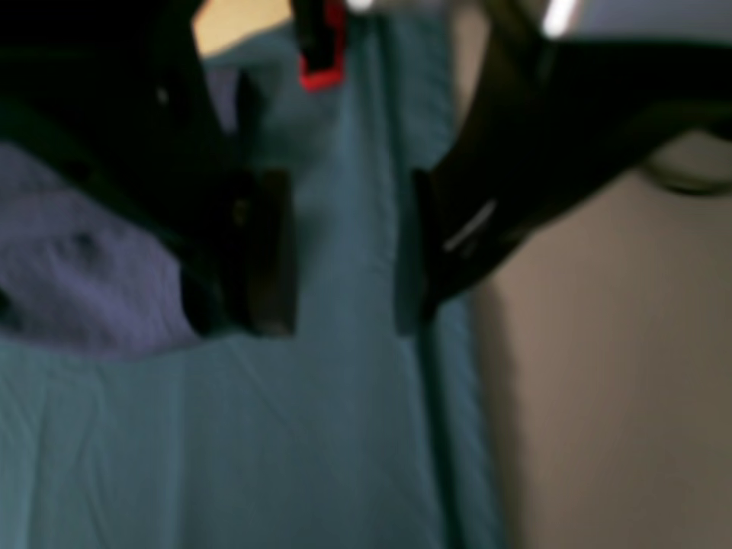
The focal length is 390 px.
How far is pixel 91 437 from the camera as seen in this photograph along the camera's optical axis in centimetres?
26.0

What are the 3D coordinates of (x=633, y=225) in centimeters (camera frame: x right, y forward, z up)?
(11.1, 18.1, 2.1)

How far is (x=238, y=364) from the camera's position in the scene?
0.233m

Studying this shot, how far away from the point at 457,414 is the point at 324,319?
0.083m

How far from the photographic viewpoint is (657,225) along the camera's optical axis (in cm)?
17.8

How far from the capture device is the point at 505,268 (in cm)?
19.3

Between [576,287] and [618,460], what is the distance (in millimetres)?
67

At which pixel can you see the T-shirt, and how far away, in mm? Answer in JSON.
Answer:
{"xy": [43, 260], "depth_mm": 301}

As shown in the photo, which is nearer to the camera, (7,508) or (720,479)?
(720,479)

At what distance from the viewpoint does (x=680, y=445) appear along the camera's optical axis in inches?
6.23

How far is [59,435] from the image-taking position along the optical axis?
10.64 inches

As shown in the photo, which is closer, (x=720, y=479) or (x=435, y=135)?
(x=720, y=479)

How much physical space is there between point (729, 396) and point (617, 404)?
0.035m

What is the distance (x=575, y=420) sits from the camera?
0.171 m

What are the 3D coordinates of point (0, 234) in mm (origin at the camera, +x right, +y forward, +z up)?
(-290, 310, 32)

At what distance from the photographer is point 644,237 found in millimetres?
178

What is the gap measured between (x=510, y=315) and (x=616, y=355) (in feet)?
0.128
